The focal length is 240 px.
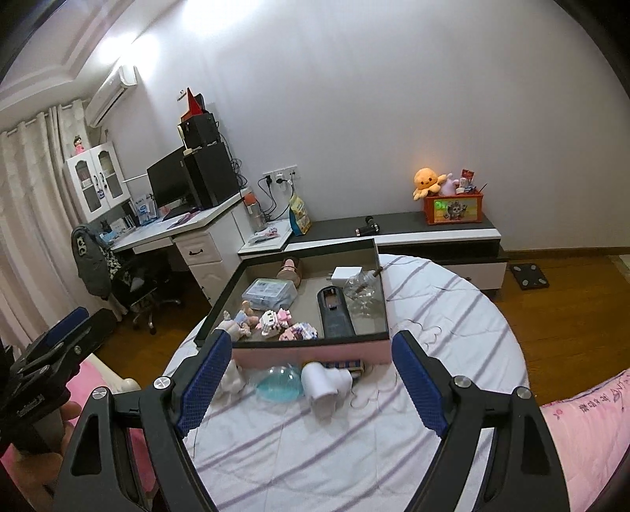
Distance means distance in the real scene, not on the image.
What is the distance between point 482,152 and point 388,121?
1.910 feet

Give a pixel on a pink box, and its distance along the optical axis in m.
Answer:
(315, 353), 0.286 m

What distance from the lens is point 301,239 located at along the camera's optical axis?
1402mm

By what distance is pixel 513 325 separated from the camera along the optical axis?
90.5 cm

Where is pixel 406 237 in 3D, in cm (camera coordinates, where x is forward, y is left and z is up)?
(112.3, -47.3, 16.0)

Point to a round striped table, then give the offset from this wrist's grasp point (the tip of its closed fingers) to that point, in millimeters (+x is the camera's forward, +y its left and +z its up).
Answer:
(453, 315), offset (178, -208, -30)

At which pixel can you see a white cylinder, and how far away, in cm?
(325, 384), 23.7 cm

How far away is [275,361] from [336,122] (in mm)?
1320

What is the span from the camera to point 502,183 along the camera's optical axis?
1.061 m

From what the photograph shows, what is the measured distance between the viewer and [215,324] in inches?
15.11

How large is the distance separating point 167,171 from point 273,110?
0.900 metres

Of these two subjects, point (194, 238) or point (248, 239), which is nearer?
point (194, 238)

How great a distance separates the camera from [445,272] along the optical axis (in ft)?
1.273

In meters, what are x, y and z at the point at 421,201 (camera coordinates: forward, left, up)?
(1.308, -0.664, 0.414)

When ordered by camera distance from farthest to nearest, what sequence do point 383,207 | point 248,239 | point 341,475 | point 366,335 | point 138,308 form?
point 138,308, point 248,239, point 383,207, point 366,335, point 341,475

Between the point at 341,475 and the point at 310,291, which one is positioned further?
the point at 310,291

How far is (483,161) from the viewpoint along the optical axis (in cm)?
104.4

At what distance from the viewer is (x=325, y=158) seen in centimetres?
133.5

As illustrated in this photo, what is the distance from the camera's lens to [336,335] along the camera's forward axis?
0.327 metres

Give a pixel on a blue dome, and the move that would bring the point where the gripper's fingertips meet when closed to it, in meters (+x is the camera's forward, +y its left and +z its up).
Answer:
(278,382), offset (0.165, 0.043, -0.112)

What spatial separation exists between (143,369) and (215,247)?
1088mm
